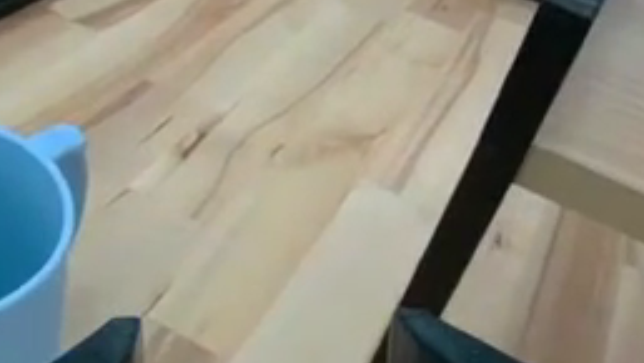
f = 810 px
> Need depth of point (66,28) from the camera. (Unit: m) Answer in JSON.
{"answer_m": 0.462}
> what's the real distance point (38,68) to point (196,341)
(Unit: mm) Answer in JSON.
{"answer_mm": 198}
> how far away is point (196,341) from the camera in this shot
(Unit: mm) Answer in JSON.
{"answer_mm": 310}
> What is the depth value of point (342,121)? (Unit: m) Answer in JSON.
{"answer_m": 0.463}
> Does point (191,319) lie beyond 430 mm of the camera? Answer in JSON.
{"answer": false}
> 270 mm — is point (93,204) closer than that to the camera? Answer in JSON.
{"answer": false}
